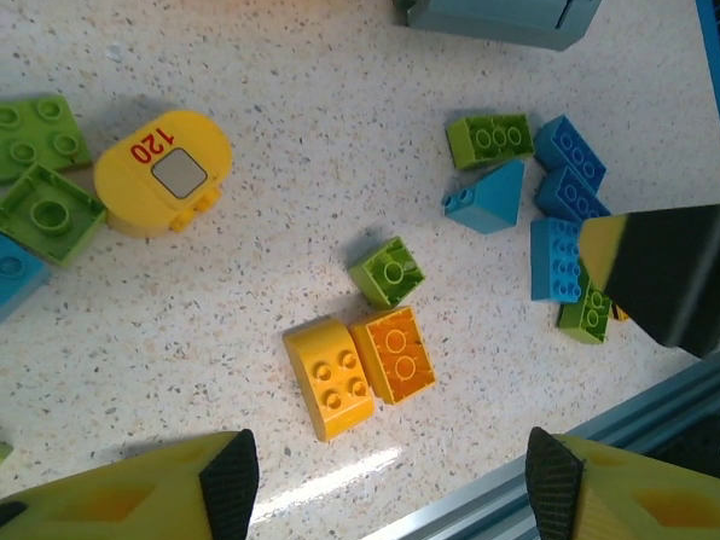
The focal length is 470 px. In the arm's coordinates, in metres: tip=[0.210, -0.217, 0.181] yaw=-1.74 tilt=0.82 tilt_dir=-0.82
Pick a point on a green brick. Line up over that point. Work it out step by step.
Green brick: at (50, 215)
Going straight down, the gripper lands at: (209, 394)
Error right in the picture ≈ -0.073 m
Error up in the picture ≈ 0.077 m
Picture right, in the arm's axes = (cos(yaw), sin(yaw)) = (cos(-1.74), sin(-1.74)) = (-0.168, -0.986)
Picture up, in the arm's axes = (-sin(yaw), cos(yaw)) = (0.986, -0.168)
Move = error right * picture right + error up * picture up = -0.073 * (-0.168, -0.986) + 0.077 * (0.986, -0.168) = (0.088, 0.059) m
Goal = tip + move = (0.210, -0.217) + (0.088, 0.059) = (0.298, -0.158) m
Length of the move = sqrt(0.088^2 + 0.059^2) = 0.106 m
Lined up already (within 0.02 m)? 0.106 >= 0.02, so no
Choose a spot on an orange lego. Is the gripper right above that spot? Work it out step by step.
Orange lego: at (388, 338)
Going straight down, the gripper lands at: (209, 394)
Error right in the picture ≈ 0.091 m
Error up in the picture ≈ 0.030 m
Picture right, in the arm's axes = (cos(yaw), sin(yaw)) = (cos(-1.74), sin(-1.74)) = (-0.168, -0.986)
Picture up, in the arm's axes = (-sin(yaw), cos(yaw)) = (0.986, -0.168)
Move = error right * picture right + error up * picture up = 0.091 * (-0.168, -0.986) + 0.030 * (0.986, -0.168) = (0.014, -0.095) m
Goal = tip + move = (0.210, -0.217) + (0.014, -0.095) = (0.224, -0.312) m
Length of the move = sqrt(0.014^2 + (-0.095)^2) = 0.096 m
Lined up (within 0.02 m)? 0.096 >= 0.02, so no
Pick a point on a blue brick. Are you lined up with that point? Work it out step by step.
Blue brick: at (559, 145)
Going straight down, the gripper lands at: (209, 394)
Error right in the picture ≈ 0.249 m
Error up in the picture ≈ 0.186 m
Picture right, in the arm's axes = (cos(yaw), sin(yaw)) = (cos(-1.74), sin(-1.74)) = (-0.168, -0.986)
Picture up, in the arm's axes = (-sin(yaw), cos(yaw)) = (0.986, -0.168)
Move = error right * picture right + error up * picture up = 0.249 * (-0.168, -0.986) + 0.186 * (0.986, -0.168) = (0.142, -0.277) m
Goal = tip + move = (0.210, -0.217) + (0.142, -0.277) = (0.352, -0.494) m
Length of the move = sqrt(0.142^2 + (-0.277)^2) = 0.311 m
Lined up (within 0.02 m)? 0.311 >= 0.02, so no
